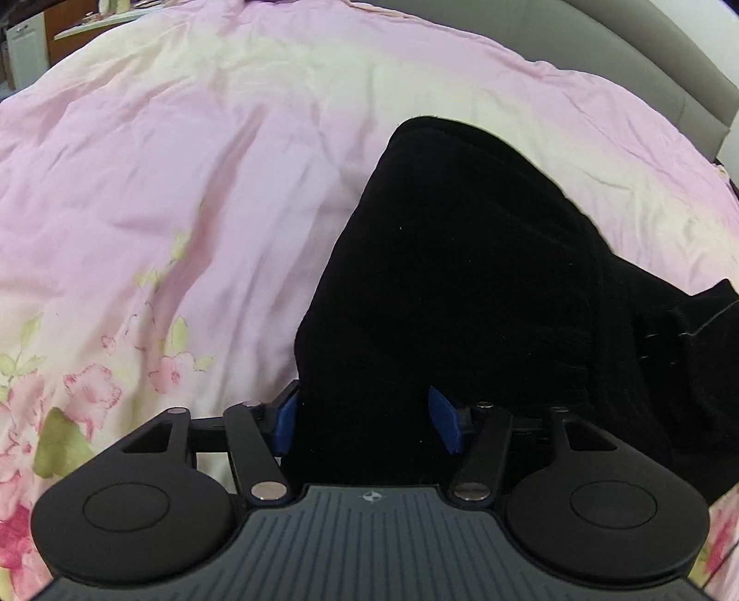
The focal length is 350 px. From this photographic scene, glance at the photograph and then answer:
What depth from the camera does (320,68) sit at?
1.063ft

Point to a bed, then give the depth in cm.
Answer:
(184,193), 19.8 cm

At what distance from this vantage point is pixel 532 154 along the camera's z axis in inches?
13.41

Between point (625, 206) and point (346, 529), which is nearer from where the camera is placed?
point (346, 529)

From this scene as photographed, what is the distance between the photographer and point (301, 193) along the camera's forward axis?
9.08 inches

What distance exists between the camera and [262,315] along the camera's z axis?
0.607 ft

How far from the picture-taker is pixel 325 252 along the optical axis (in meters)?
0.217

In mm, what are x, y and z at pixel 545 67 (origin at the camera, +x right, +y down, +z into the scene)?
(378, -530, 554)

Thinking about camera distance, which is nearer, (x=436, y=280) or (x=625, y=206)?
(x=436, y=280)

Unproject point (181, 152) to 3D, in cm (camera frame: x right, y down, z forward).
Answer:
(-14.8, -12.2, 22.0)

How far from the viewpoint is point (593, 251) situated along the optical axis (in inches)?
6.96

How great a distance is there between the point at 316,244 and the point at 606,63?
41.65 inches

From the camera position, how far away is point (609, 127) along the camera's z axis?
50.7cm

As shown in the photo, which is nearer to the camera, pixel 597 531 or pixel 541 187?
pixel 597 531

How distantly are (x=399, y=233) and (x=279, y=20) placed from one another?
0.543 meters

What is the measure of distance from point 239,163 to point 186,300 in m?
0.120

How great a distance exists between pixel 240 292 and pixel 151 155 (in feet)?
0.507

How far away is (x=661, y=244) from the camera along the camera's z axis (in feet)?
1.159
